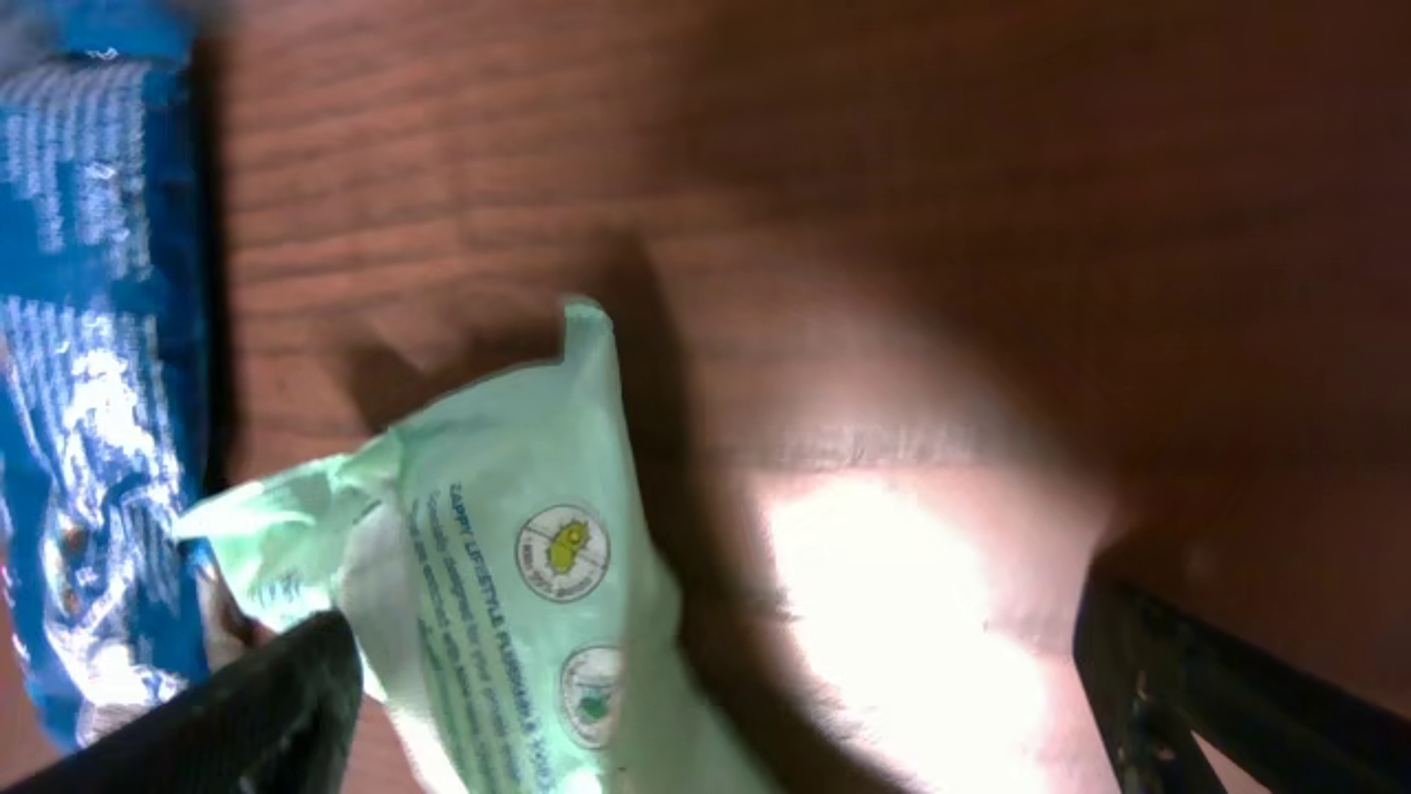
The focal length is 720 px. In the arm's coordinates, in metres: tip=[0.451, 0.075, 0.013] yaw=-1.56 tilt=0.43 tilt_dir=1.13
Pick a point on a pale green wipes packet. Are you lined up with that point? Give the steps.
Pale green wipes packet: pixel (457, 532)
Spot straight below the gripper: (753, 578)
Error right in the image: about -0.032 m
Error up in the image: about 0.016 m
Image right, in the arm's axes = (cos(yaw), sin(yaw)) = (cos(-1.56), sin(-1.56)) = (0.011, -1.000)
Image up, in the arm's axes = (-sin(yaw), cos(yaw)) = (1.000, 0.011)
Move = error right * image right + error up * image up = -0.032 * (0.011, -1.000) + 0.016 * (1.000, 0.011) = (0.016, 0.032) m
Goal = tip + move = (0.451, 0.075) + (0.016, 0.032) = (0.467, 0.107) m
Length of the move = sqrt(0.016^2 + 0.032^2) = 0.036 m
Lined up (within 0.02 m)? 0.036 >= 0.02, so no
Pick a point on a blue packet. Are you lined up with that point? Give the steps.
Blue packet: pixel (100, 199)
Spot straight below the gripper: (753, 578)
Error right in the image: about -0.112 m
Error up in the image: about 0.059 m
Image right, in the arm's axes = (cos(yaw), sin(yaw)) = (cos(-1.56), sin(-1.56)) = (0.011, -1.000)
Image up, in the arm's axes = (-sin(yaw), cos(yaw)) = (1.000, 0.011)
Move = error right * image right + error up * image up = -0.112 * (0.011, -1.000) + 0.059 * (1.000, 0.011) = (0.058, 0.113) m
Goal = tip + move = (0.451, 0.075) + (0.058, 0.113) = (0.509, 0.188) m
Length of the move = sqrt(0.058^2 + 0.113^2) = 0.127 m
Lined up (within 0.02 m)? 0.127 >= 0.02, so no
